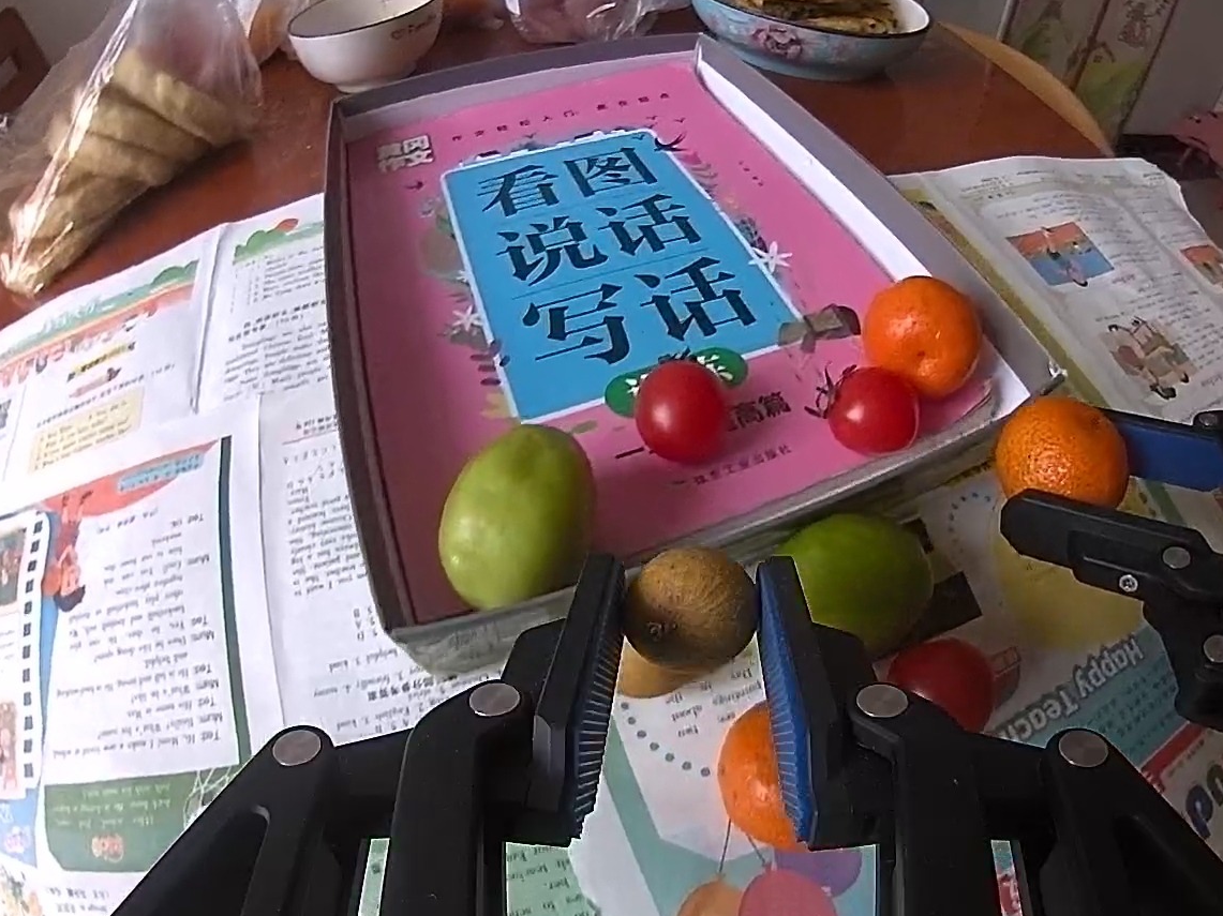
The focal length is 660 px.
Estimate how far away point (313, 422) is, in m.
0.216
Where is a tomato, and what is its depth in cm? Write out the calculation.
Location: (873, 411)
Endpoints: (873, 368), (873, 453)
Span in pixels = 453 - 368 = 85 px
True span ≈ 2.7 cm
Depth = focal length * true span / span in pixels = 660 * 2.7 / 85 = 21.0 cm
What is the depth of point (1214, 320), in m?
0.306
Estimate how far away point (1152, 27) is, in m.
1.548
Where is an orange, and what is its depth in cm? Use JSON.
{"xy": [921, 325], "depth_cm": 20.5}
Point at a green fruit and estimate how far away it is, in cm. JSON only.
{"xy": [516, 513], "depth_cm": 15.1}
